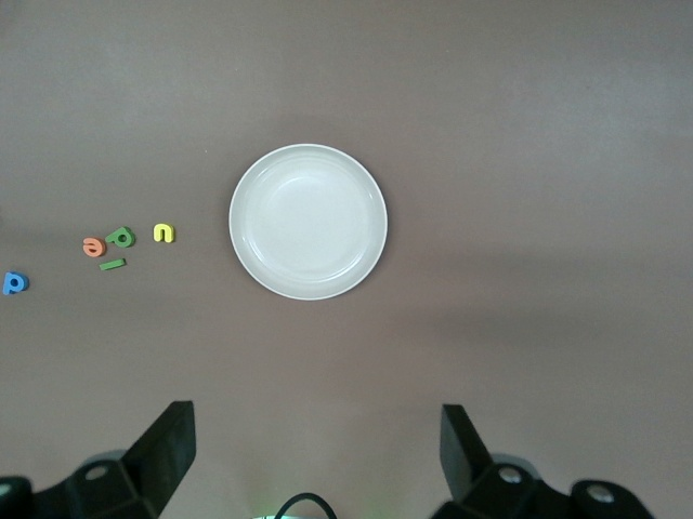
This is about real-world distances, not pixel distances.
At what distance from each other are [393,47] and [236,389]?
1.658ft

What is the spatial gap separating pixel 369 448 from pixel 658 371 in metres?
0.43

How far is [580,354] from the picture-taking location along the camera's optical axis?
1.932 ft

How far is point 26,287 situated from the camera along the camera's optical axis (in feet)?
1.86

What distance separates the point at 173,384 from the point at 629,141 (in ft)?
2.29

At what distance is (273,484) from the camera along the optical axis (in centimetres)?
64.3

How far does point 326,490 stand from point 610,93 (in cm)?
67.9

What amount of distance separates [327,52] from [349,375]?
0.43 metres

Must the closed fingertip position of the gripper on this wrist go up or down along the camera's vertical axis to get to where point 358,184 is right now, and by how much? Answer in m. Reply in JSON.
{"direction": "up", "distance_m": 0.156}

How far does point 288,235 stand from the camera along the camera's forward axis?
547 millimetres

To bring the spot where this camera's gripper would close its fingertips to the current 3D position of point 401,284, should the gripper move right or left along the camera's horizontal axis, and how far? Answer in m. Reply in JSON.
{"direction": "right", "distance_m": 0.081}

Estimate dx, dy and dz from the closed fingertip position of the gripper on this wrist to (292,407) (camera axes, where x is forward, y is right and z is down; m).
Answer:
(0.447, -0.072, 0.154)

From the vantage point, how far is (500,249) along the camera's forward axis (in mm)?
557

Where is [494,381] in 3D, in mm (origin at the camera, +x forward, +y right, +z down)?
(599, 208, 172)

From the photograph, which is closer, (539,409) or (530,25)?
(530,25)

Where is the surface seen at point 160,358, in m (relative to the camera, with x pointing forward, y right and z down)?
(0.595, -0.269, 0.139)

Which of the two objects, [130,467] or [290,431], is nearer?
[130,467]

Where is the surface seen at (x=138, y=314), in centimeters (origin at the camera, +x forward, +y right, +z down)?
(58.0, -29.4, 7.4)

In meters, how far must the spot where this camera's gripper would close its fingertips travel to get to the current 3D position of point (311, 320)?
0.42

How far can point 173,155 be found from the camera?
0.53 meters

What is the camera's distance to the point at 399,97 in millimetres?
513

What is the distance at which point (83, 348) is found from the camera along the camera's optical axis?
59.2 cm

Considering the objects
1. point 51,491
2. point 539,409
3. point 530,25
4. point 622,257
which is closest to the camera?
point 51,491

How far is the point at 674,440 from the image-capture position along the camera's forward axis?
61.6 centimetres

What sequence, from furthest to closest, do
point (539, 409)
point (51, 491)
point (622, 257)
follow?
point (539, 409) > point (622, 257) > point (51, 491)

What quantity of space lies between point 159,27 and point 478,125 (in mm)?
402

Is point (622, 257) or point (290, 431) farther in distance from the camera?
point (290, 431)
